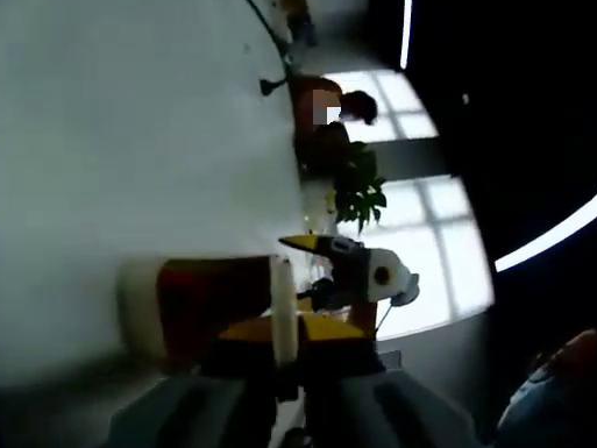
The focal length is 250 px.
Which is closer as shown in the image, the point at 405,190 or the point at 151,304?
the point at 151,304

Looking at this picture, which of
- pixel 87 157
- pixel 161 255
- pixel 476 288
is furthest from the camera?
pixel 476 288

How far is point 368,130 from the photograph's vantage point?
10.379 ft

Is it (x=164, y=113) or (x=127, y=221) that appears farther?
(x=164, y=113)

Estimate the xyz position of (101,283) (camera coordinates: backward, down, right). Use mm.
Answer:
(-129, 45, -139)

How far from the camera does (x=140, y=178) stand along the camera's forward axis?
185 millimetres

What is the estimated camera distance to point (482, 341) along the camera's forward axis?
2.016 metres

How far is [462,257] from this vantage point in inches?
93.57

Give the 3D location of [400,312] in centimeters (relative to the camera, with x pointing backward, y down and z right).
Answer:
(-232.5, 95.2, 108.9)

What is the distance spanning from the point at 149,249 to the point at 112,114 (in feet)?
0.410

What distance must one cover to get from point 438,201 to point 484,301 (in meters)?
1.389

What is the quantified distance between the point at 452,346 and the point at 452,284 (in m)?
0.723

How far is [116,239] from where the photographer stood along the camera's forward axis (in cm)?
15.2

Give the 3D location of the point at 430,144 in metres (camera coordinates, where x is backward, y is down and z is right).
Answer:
(-2.884, -1.058, 1.819)

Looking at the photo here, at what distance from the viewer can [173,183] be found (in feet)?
0.790

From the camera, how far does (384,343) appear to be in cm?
224.6

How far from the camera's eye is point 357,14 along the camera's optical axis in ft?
11.264

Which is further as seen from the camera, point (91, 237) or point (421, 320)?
point (421, 320)

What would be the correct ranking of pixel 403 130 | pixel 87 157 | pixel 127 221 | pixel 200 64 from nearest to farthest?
pixel 87 157
pixel 127 221
pixel 200 64
pixel 403 130

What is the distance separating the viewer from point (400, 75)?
3462 millimetres

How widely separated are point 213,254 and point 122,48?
27.6 cm

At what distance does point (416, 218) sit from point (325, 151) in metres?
2.077

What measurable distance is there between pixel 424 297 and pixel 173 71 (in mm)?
2778
